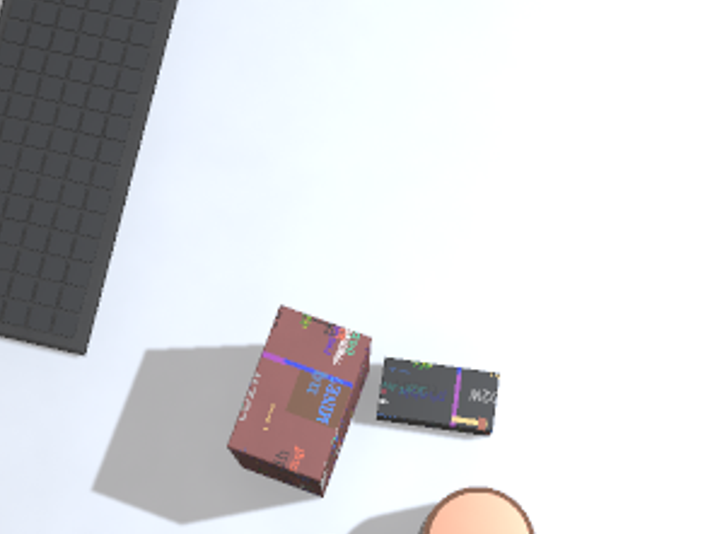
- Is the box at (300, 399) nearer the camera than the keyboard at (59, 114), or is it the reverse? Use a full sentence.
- Weighing the box at (300, 399) against the keyboard at (59, 114) for camera distance, the nearer is the box.
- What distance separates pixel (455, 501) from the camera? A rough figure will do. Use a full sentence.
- The camera is separated from pixel (455, 501) by 1.1m.
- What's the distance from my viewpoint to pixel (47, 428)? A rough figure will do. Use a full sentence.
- Looking through the camera, pixel (47, 428) is about 1.3m away.
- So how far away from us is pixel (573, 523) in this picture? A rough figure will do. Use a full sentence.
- The scene depth at pixel (573, 523) is 1.3m.
